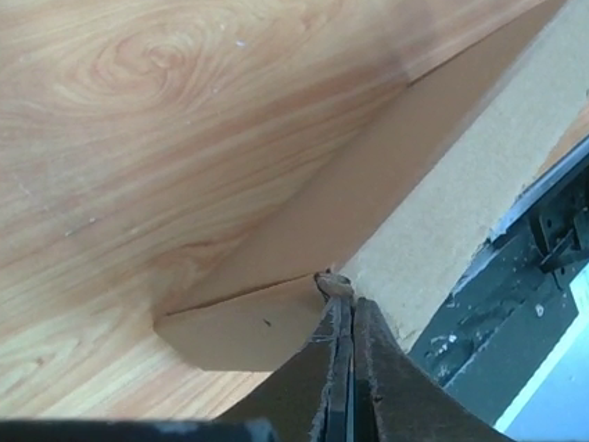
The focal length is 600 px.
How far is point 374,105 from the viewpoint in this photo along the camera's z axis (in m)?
0.335

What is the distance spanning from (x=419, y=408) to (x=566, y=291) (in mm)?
410

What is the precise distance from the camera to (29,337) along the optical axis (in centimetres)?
22.7

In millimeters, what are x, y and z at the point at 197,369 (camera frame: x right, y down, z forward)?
(-42, 65, 266)

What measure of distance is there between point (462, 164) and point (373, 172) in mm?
45

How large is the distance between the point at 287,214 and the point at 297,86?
0.074 m

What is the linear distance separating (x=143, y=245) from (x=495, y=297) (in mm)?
245

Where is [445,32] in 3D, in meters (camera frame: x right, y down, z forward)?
(0.096, -0.119, 0.374)

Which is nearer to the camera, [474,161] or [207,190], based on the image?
[474,161]

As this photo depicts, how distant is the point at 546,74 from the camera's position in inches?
8.05

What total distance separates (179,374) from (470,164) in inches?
6.16

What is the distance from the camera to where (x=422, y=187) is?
0.537 feet

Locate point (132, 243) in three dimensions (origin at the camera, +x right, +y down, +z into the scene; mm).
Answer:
(-65, 9, 251)

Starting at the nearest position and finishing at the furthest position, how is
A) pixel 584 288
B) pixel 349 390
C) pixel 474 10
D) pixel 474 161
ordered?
1. pixel 349 390
2. pixel 474 161
3. pixel 474 10
4. pixel 584 288

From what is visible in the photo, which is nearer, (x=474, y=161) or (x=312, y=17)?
(x=474, y=161)

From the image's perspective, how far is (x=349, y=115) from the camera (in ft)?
1.063

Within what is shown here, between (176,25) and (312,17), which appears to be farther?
(312,17)

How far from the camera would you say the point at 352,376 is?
9.7 cm

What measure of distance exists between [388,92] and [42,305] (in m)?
0.213

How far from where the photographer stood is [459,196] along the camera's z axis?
169mm

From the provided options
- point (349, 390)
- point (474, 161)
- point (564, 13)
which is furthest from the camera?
point (564, 13)

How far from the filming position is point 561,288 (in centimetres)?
43.5

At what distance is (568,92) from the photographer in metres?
0.209
